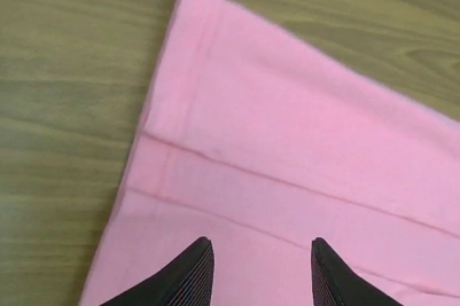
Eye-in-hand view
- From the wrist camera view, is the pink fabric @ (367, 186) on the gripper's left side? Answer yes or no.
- no
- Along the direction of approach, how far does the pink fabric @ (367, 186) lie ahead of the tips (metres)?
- approximately 0.111 metres
